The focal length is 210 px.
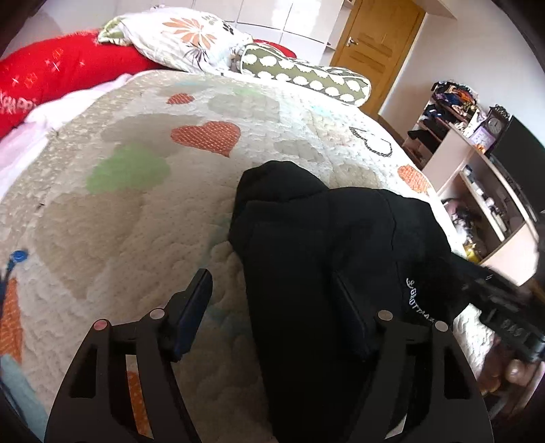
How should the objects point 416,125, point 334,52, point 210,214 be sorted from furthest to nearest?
point 334,52, point 416,125, point 210,214

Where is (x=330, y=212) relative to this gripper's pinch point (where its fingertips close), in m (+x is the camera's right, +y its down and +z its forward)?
(0.041, -0.042, 0.007)

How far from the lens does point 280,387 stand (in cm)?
8.1

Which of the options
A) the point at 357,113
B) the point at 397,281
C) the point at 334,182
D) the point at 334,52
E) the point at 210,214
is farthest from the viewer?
the point at 334,52

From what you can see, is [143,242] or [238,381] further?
[143,242]

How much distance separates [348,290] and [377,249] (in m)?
0.06

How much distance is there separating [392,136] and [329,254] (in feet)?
9.23

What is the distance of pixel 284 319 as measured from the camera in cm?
9.8

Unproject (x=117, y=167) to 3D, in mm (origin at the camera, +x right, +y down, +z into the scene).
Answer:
(-161, -59, 175)

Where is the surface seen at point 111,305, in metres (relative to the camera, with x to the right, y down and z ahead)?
(-0.103, 0.054, 0.101)

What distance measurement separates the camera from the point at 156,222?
15.0 cm

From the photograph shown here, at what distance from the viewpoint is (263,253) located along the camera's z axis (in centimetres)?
11.7

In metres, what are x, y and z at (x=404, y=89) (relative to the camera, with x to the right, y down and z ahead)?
(1.809, -1.797, 1.968)

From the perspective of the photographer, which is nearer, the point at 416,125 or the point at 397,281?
the point at 397,281

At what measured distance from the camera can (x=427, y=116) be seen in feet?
4.65

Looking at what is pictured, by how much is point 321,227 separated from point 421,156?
2.30 m

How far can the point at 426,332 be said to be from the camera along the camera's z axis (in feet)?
0.20

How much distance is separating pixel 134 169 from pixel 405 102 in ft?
9.99

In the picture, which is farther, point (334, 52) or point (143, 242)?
point (334, 52)

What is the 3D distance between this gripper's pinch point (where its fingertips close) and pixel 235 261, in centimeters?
3.0

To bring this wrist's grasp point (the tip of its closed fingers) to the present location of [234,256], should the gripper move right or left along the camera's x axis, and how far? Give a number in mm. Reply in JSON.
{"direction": "left", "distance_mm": 25}

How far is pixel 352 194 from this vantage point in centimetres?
15.1

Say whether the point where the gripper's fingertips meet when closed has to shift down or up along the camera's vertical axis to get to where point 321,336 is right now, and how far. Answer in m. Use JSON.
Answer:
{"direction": "down", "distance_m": 0.022}

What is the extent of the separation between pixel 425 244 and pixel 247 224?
0.16 m

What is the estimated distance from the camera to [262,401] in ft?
0.30

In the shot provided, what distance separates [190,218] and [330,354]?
5.43 inches

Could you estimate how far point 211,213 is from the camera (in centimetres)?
16.9
